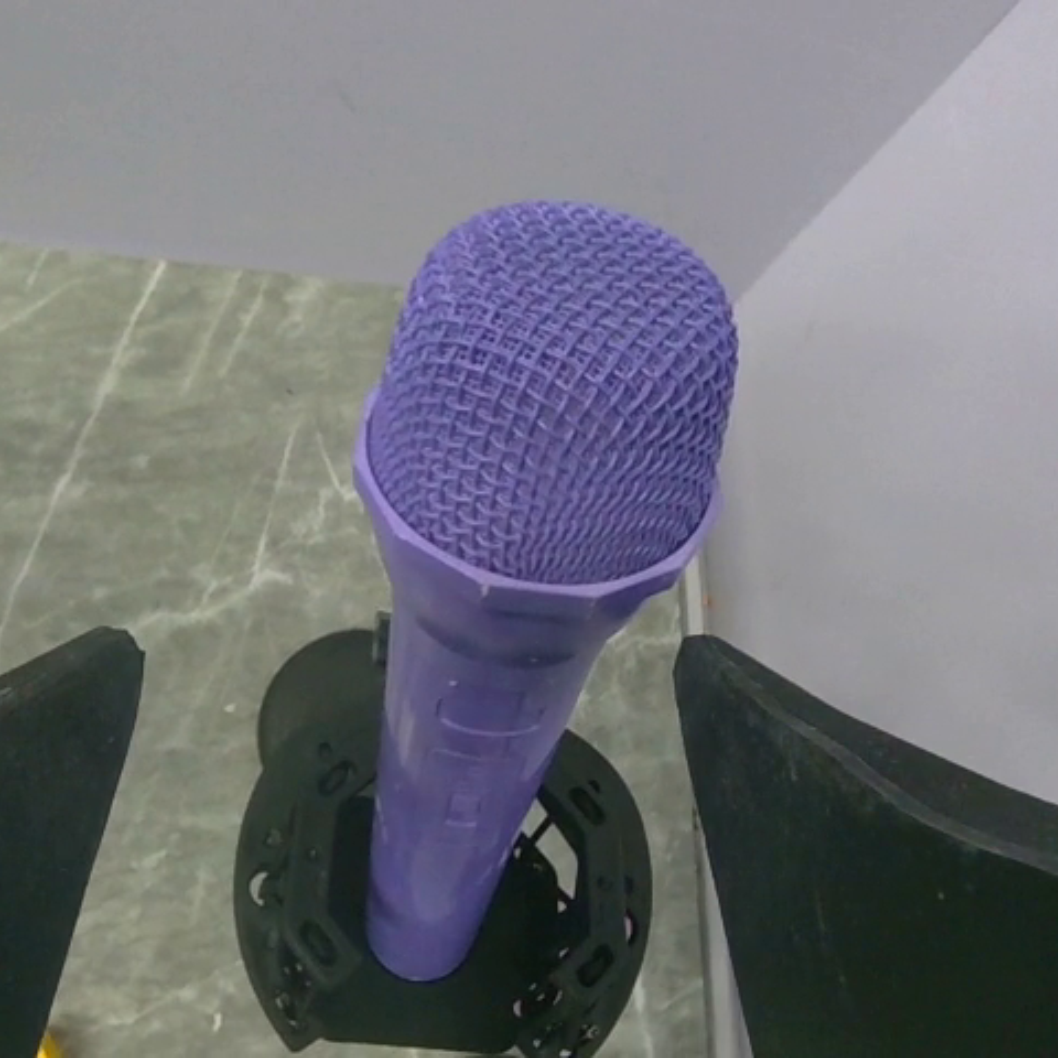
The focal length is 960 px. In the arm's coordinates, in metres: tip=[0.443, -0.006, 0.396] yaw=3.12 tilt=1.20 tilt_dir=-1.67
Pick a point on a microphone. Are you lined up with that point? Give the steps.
Microphone: pixel (541, 439)
Where the gripper would land if it went straight down: (401, 644)
Gap right in the image ≈ 0.008 m
Gap up in the image ≈ 0.012 m
Image right, in the arm's axes = (cos(yaw), sin(yaw)) = (cos(3.12), sin(3.12)) = (-1.000, 0.022)
Image up, in the arm's axes = (-sin(yaw), cos(yaw)) = (-0.022, -1.000)
Move = gap right * image right + gap up * image up = 0.008 * (-1.000, 0.022) + 0.012 * (-0.022, -1.000) = (-0.008, -0.012) m
Goal = tip + move = (0.443, -0.006) + (-0.008, -0.012) = (0.435, -0.018) m
Distance to move = sqrt((-0.008)^2 + (-0.012)^2) = 0.014 m
Lined up (within 0.02 m)? 0.014 < 0.02, so yes
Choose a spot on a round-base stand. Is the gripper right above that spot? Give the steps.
Round-base stand: pixel (534, 997)
Where the gripper would land if it went straight down: (401, 644)
Gap right in the image ≈ 0.050 m
Gap up in the image ≈ -0.067 m
Image right, in the arm's axes = (cos(yaw), sin(yaw)) = (cos(3.12), sin(3.12)) = (-1.000, 0.022)
Image up, in the arm's axes = (-sin(yaw), cos(yaw)) = (-0.022, -1.000)
Move = gap right * image right + gap up * image up = 0.050 * (-1.000, 0.022) + (-0.067) * (-0.022, -1.000) = (-0.049, 0.068) m
Goal = tip + move = (0.443, -0.006) + (-0.049, 0.068) = (0.394, 0.062) m
Distance to move = sqrt((-0.049)^2 + 0.068^2) = 0.084 m
Lined up (within 0.02 m)? 0.084 >= 0.02, so no
